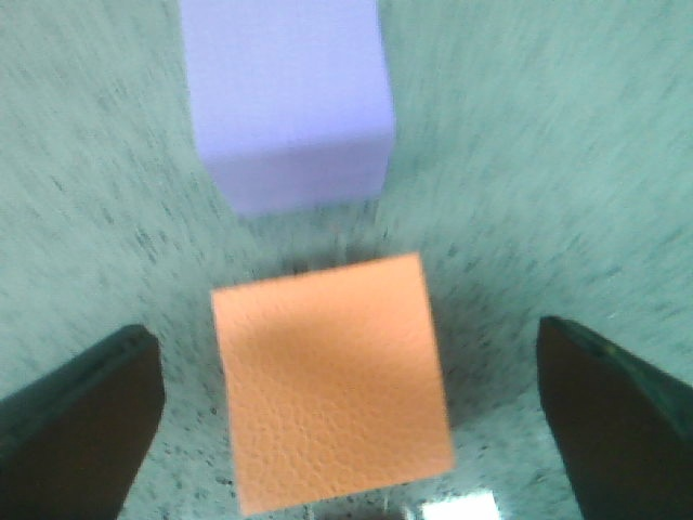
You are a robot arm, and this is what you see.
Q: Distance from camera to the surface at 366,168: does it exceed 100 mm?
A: yes
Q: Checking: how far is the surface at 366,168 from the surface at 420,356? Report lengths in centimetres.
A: 7.1 cm
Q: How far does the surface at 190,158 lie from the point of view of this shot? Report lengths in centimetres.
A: 22.3 cm
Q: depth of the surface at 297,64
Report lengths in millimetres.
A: 166 mm
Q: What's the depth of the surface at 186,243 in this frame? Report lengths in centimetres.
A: 21.5 cm
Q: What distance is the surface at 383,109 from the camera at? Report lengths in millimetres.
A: 163 mm
